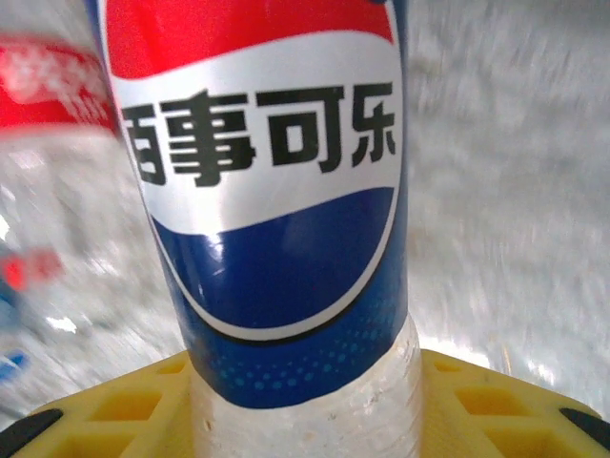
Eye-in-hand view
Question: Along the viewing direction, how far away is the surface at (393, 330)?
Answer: 6.8 cm

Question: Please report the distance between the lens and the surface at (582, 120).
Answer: 15.0 cm

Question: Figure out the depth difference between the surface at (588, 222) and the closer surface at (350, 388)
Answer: 9.0 cm

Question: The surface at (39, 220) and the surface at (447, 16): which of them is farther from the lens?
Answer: The surface at (39, 220)

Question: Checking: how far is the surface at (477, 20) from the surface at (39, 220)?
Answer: 31.1 cm

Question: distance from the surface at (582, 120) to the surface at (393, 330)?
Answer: 14.2 cm

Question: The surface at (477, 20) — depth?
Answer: 15.9 cm

